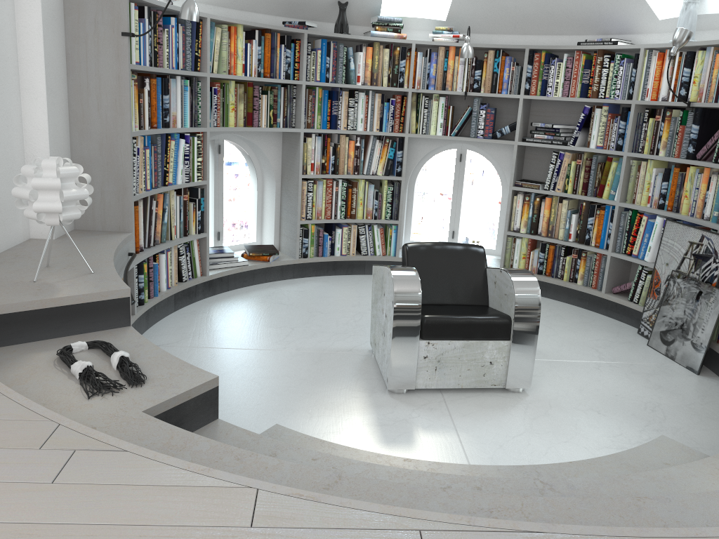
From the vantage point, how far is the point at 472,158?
99.6 feet

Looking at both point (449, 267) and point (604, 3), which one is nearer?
point (449, 267)

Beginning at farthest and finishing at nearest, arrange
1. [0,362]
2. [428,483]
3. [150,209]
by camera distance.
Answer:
[150,209] > [0,362] > [428,483]

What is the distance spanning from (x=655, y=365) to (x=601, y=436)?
118cm

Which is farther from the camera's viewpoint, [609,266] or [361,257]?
[361,257]

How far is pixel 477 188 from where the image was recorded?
101 feet

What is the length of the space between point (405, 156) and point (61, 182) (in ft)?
10.8

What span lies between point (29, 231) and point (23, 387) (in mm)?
1541

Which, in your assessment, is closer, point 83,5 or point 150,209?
point 83,5

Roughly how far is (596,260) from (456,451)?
2.71 meters

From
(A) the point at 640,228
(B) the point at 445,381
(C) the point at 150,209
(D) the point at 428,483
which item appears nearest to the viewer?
(D) the point at 428,483

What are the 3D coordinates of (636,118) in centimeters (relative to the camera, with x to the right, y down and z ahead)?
(206, -98, 462)

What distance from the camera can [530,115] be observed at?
5430 mm

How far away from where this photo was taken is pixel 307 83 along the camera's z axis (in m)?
5.04

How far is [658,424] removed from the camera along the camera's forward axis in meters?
3.23

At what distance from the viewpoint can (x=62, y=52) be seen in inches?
134

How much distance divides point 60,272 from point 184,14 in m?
1.58

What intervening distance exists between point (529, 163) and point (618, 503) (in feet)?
13.7

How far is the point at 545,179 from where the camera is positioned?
5.46 metres

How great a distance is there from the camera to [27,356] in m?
2.36

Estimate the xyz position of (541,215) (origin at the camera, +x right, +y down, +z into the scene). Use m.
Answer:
(1.54, -0.30, 5.26)

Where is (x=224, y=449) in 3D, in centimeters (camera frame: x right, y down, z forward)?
(-40, 59, 183)

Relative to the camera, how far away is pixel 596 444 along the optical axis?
2999 mm
